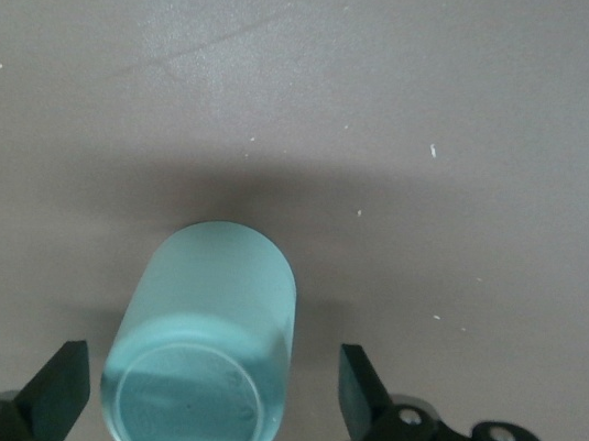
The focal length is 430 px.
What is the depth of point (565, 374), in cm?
20.3
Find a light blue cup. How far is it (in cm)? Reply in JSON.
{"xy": [197, 365], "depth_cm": 12.1}
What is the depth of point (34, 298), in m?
0.208
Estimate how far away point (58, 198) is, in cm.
19.8
